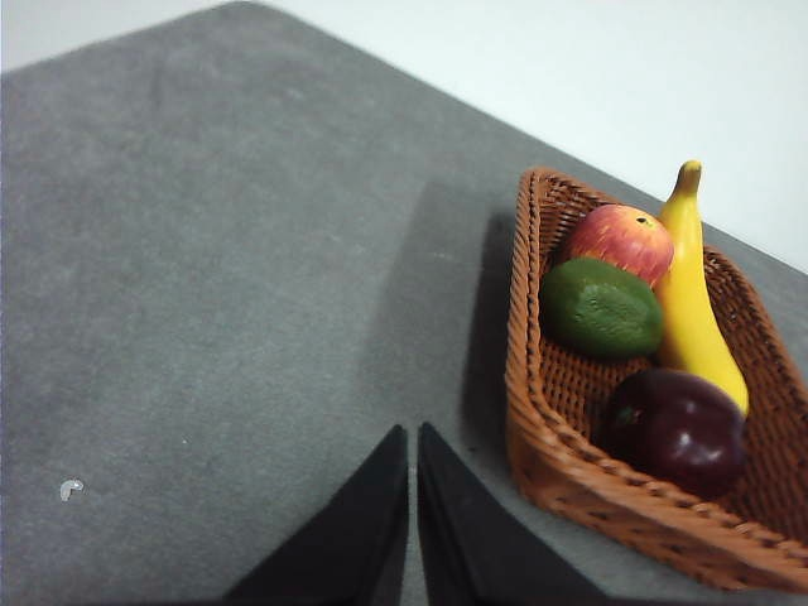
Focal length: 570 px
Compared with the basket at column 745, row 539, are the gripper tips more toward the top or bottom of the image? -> top
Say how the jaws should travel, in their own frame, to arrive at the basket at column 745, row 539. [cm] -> 12.7 right, then 9.2 down, then 7.1 forward
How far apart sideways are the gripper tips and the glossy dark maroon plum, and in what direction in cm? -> 11.9 right
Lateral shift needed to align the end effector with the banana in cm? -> 17.3 right
